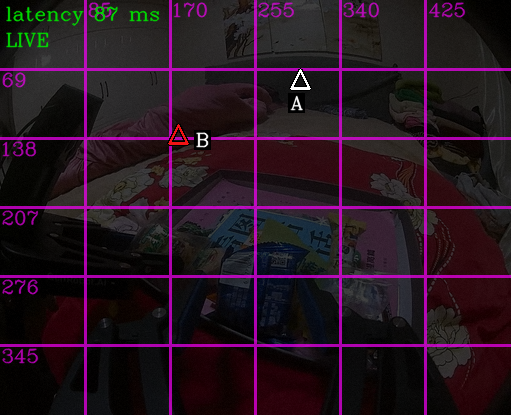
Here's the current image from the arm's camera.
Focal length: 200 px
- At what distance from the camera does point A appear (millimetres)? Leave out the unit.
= 1555
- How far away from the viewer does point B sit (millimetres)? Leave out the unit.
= 668
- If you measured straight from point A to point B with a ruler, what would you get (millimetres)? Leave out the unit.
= 1614
